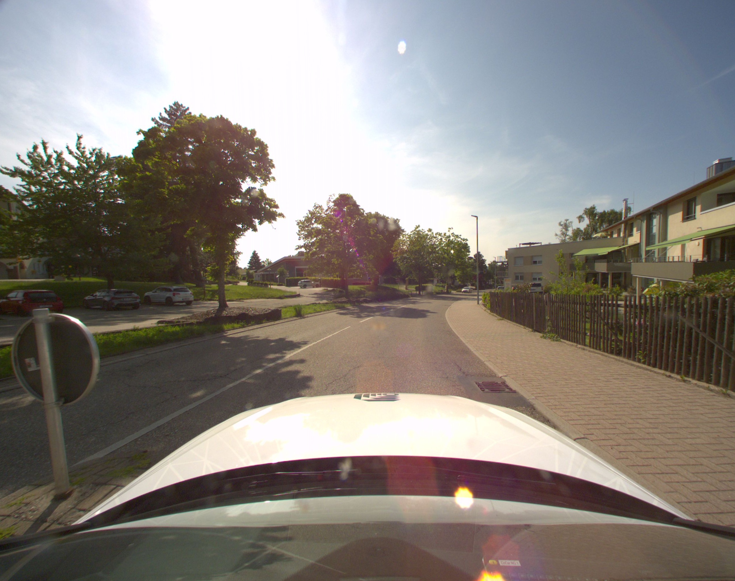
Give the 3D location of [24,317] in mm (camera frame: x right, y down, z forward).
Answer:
(-19573, 1608, 15462)

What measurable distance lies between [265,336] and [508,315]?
9891 millimetres

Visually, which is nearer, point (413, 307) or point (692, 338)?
point (692, 338)

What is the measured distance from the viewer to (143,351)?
689cm

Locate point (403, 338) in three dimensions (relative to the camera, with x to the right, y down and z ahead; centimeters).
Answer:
(96, 153, 864)

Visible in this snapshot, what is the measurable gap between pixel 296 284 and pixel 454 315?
51.6m

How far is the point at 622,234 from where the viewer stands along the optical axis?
3672 centimetres

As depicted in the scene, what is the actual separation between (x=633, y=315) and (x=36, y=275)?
71.6 m

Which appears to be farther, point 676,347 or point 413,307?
point 413,307

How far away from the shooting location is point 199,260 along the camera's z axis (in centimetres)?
3532

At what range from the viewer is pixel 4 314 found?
1622cm

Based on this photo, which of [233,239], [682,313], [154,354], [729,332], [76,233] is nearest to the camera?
[729,332]

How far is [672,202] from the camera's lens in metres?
23.4

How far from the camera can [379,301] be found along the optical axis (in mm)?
30097

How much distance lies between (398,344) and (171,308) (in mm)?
20960

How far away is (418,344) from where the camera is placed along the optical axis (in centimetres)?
763

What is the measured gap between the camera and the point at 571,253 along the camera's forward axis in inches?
1668

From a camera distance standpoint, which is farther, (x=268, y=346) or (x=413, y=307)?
(x=413, y=307)

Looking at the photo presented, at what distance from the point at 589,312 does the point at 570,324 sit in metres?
0.94

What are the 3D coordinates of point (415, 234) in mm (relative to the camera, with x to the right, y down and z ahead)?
(6897, -8585, 43918)

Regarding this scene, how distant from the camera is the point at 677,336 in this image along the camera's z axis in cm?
426

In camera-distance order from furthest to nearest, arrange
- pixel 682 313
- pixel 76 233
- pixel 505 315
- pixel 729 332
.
pixel 76 233 > pixel 505 315 > pixel 682 313 > pixel 729 332

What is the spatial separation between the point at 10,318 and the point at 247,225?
1548 centimetres
